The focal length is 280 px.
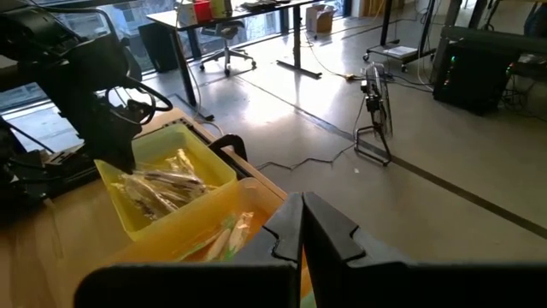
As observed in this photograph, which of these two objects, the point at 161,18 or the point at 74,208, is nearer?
the point at 74,208

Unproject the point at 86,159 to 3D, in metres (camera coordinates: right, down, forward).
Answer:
(-0.436, 0.013, 0.620)

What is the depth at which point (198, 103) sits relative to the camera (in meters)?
2.76

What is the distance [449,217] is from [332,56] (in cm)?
270.0

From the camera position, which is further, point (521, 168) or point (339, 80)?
point (339, 80)

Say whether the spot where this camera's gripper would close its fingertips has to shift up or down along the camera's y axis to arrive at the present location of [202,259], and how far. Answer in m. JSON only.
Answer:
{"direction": "down", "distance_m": 0.137}

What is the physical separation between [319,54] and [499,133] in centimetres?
231.3

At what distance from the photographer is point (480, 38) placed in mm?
2242

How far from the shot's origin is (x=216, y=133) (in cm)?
229.2

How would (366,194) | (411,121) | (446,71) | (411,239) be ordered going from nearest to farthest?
(411,239) < (366,194) < (411,121) < (446,71)

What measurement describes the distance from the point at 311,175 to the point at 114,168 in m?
1.37

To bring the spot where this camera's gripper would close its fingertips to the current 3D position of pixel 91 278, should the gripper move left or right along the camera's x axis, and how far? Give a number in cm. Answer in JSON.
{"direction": "left", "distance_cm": 3.4}

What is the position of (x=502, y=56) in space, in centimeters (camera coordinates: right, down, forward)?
(171.0, -74.3, 209.8)

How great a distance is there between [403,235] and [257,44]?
3.59 metres

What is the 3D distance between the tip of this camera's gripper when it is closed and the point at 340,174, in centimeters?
173.7

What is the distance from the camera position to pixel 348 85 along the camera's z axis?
9.484ft

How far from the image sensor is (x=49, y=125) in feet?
8.49

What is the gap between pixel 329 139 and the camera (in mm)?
2122

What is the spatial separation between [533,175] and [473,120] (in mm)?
681

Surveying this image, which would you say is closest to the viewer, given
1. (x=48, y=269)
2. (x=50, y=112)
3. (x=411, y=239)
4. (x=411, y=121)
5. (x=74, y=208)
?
(x=48, y=269)

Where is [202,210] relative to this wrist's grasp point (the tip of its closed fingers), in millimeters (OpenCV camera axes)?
(-128, 68, 316)

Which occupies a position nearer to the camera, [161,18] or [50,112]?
[161,18]

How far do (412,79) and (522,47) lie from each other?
3.170 ft

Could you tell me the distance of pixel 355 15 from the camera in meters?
5.21

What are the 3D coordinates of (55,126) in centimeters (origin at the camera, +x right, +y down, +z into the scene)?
(-210.6, -25.9, 256.6)

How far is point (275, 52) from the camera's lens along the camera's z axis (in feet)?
12.64

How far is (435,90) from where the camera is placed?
2.60 meters
